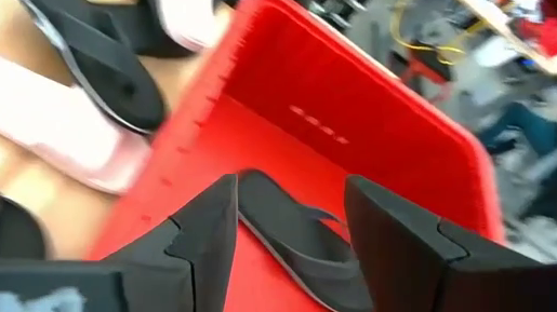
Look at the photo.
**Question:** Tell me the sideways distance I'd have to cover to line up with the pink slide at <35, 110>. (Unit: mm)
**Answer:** 268 millimeters left to line up with the pink slide at <35, 110>.

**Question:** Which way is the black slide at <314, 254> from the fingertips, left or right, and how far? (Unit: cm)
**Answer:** Estimate: 7.1 centimeters right.

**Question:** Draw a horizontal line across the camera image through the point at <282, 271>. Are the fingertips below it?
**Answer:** No.

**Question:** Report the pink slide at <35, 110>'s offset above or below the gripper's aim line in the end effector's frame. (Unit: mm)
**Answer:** The TCP, moving up or down in gripper coordinates to center on the pink slide at <35, 110>, needs to go 66 millimeters down.

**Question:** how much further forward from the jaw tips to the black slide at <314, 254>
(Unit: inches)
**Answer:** 12.2 inches along the approach axis.

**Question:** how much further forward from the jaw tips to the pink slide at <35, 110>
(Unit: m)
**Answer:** Estimated 0.285 meters.

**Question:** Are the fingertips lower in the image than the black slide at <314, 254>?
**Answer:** No.

